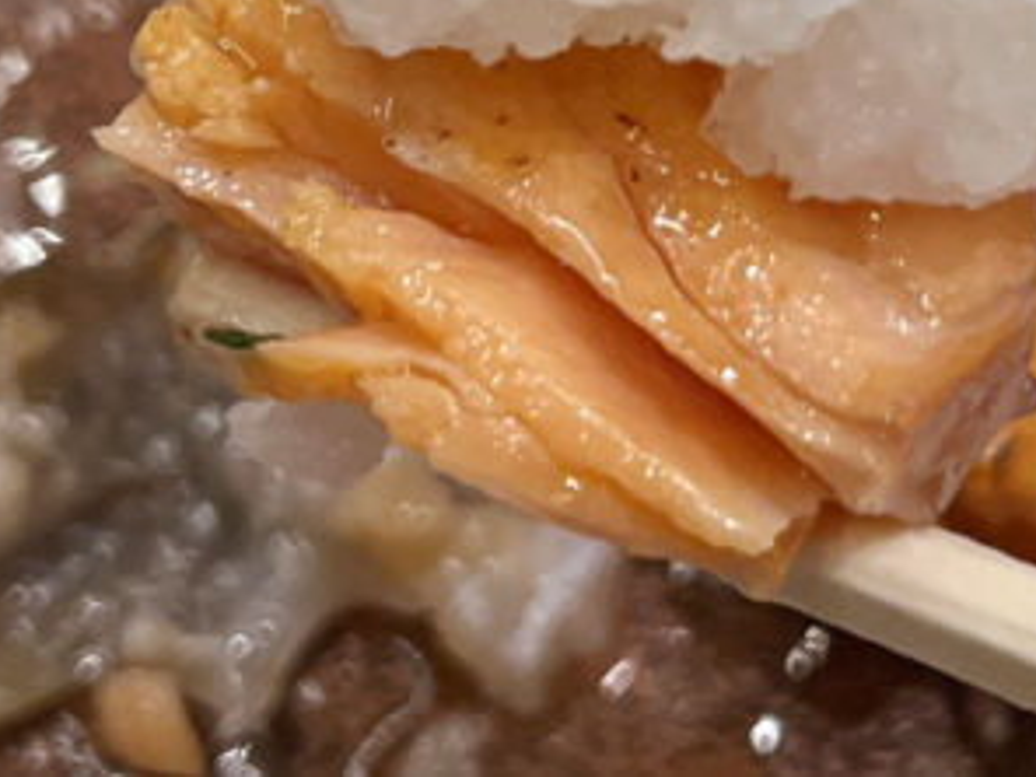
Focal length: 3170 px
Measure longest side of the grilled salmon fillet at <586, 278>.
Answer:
3.9 centimetres
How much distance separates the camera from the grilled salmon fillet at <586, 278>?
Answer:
13.5 centimetres
